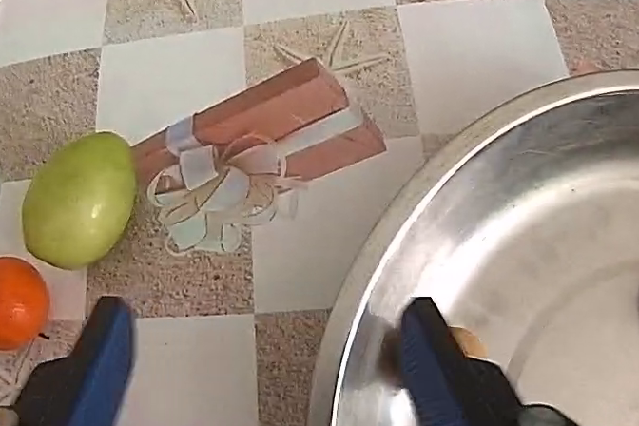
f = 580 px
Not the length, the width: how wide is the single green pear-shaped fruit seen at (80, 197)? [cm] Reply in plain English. 3.8 centimeters
